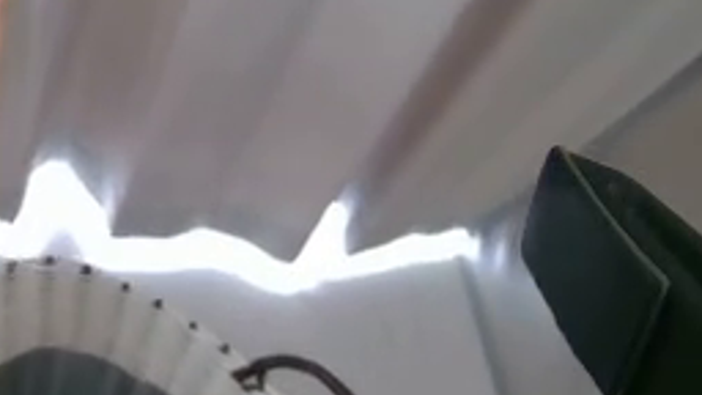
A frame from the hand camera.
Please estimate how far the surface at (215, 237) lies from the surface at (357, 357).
0.9 ft
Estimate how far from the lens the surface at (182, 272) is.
4.3 ft
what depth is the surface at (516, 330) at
4.7 ft
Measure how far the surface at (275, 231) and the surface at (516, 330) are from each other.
1.3 ft
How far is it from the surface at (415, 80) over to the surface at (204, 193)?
1.2 ft
